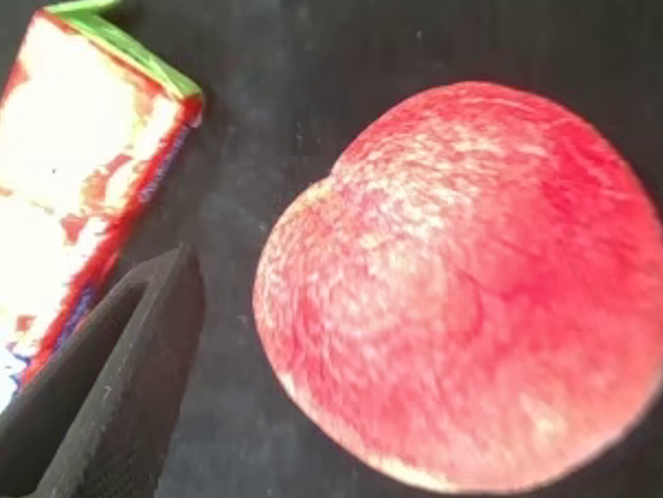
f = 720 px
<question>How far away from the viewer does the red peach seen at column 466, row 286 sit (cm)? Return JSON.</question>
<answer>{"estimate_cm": 9.1}</answer>
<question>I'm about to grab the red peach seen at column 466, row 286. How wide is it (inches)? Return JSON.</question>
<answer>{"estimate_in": 2.4}</answer>
